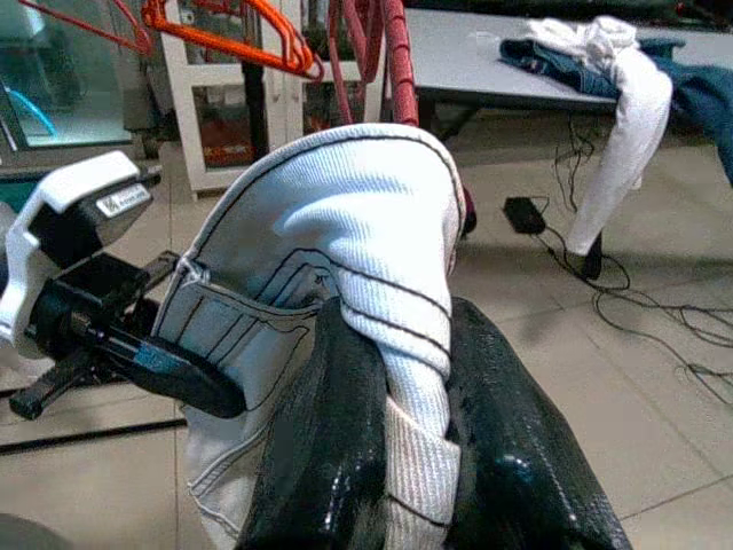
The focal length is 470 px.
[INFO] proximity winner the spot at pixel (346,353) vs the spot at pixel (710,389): spot at pixel (346,353)
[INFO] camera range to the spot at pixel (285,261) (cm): 10.7
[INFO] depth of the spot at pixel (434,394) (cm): 6.4
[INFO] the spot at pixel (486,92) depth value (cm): 72.2
